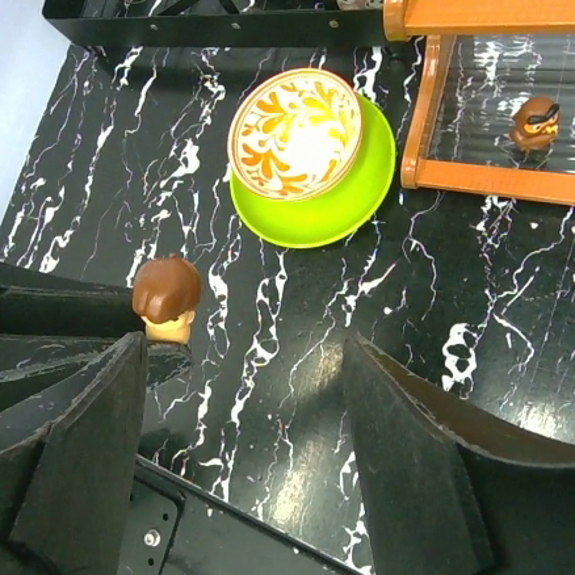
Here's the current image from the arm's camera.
Estimate how much forward motion is left before the fingertips draw level with the brown-headed figurine seen at (168, 282). (Unit: inches) Number only.
1.0

By how much should the gripper move forward to bring its tips level with the green plate seen at (322, 219), in inches? Number only.
9.7

Which direction and how far sideways to align the fingertips with the brown-headed figurine seen at (168, 282), in inches? Number only. Count left as positive.
+1.0

left or right of the gripper, the green plate seen at (322, 219)?
right

